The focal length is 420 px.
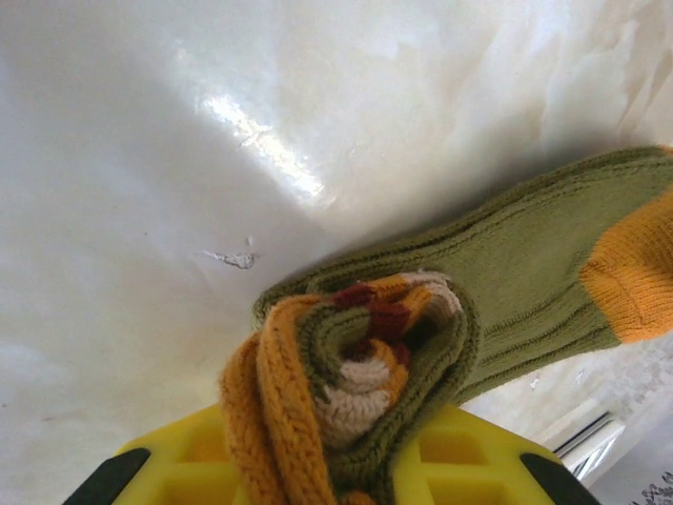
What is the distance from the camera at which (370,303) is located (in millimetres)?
83

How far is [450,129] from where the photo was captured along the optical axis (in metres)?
0.084

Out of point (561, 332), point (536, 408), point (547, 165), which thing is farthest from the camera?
point (536, 408)

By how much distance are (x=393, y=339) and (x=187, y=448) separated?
0.145 ft

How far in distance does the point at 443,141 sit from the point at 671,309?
3.80 inches

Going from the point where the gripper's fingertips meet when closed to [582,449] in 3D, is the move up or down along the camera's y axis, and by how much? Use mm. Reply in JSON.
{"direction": "down", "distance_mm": 111}

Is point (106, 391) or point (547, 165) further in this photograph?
point (547, 165)

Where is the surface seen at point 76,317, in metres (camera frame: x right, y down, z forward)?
(-0.042, 0.010, 0.067)

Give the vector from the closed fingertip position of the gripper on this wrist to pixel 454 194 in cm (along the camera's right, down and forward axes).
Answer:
(2.8, -4.9, 0.2)

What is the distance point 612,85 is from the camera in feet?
0.335

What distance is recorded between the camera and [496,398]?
0.605 feet

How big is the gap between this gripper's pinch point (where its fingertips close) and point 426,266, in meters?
0.038

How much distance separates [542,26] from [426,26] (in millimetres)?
29

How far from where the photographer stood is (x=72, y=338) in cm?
6.9

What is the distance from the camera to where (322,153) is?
73 mm

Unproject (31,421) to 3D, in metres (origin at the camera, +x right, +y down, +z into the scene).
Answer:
(-0.054, 0.030, 0.074)

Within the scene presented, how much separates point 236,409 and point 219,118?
1.72 inches

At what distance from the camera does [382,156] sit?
0.262 ft

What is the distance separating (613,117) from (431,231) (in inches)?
2.49

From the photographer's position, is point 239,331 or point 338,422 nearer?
point 338,422

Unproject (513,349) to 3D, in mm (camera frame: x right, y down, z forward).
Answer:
(57, 29, 128)

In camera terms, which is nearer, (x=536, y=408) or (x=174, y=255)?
(x=174, y=255)

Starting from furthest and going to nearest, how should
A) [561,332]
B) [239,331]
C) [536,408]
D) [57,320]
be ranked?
[536,408] → [561,332] → [239,331] → [57,320]

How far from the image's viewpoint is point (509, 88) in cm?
8.6

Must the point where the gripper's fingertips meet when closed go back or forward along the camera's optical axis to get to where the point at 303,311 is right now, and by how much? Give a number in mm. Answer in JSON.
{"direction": "back", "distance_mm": 18}

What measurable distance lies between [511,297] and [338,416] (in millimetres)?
71

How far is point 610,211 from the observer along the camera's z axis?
0.370 ft
